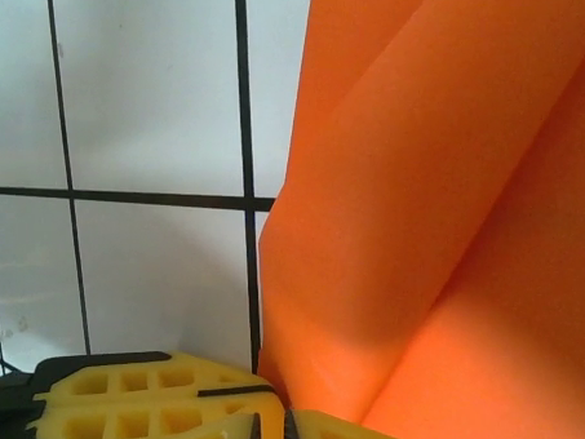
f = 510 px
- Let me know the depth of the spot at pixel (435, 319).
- 0.11 m or so.
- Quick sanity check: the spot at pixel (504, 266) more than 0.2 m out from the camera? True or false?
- false
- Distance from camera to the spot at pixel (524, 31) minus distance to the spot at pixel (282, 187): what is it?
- About -0.05 m.
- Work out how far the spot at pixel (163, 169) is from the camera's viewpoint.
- 0.17 m or so.
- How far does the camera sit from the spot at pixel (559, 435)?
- Estimated at 0.10 m.
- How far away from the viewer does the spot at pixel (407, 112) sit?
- About 0.10 m from the camera.
